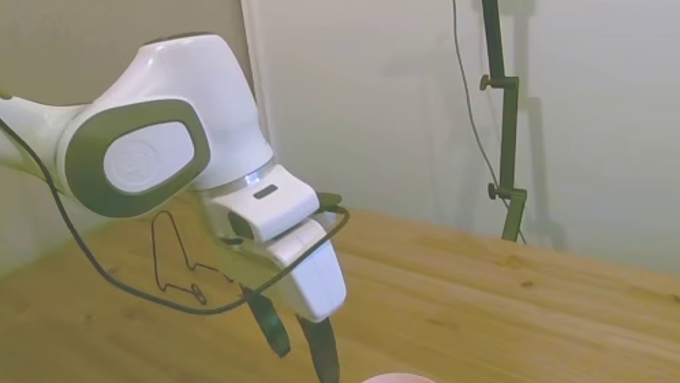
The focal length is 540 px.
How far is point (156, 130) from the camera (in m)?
0.405
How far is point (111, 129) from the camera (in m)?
0.393
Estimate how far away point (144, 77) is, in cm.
43.0
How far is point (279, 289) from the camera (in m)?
0.470
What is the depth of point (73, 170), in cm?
39.3
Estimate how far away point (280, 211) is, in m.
0.428
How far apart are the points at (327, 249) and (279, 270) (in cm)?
4.8
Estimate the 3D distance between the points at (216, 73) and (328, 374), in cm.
29.2
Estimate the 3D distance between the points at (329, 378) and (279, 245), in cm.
16.1
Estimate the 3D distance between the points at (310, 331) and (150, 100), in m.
0.244
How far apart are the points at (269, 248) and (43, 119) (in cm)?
23.8
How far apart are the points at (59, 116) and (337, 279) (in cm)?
28.8
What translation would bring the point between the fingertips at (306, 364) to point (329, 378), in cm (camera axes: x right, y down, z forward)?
2.0, -0.8, -4.5
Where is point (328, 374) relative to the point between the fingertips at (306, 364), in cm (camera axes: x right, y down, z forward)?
1.9, -1.2, -4.6
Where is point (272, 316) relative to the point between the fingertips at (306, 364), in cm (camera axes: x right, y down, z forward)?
-3.5, -3.9, 2.6
